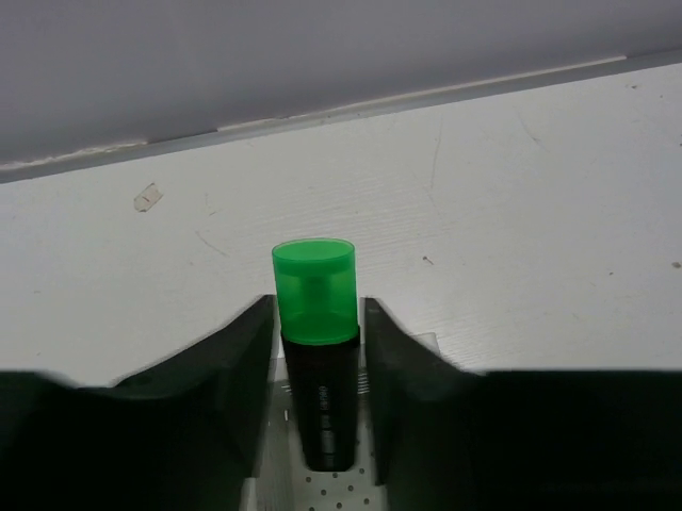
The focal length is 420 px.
Operator: From the camera's point of view, is the point at (622, 176) or the point at (344, 272) farther away?
Robot: point at (622, 176)
Operator: Please determine how far apart the point at (205, 325) and the point at (220, 280) are. Measure in centimetres.
Robot: 4.0
Operator: As seen in the photo, which lies farther from the camera: the point at (563, 482) or the point at (72, 241)?
Robot: point at (72, 241)
Operator: Could you estimate how far the point at (205, 325) is from the camera (centimetres)?
Robot: 34.1
Operator: What's the depth to the point at (472, 34) (centimetres)?
Robot: 40.8
Operator: Give the depth of the point at (220, 280) relative to the camera. Measure in centimetres.
Robot: 35.8
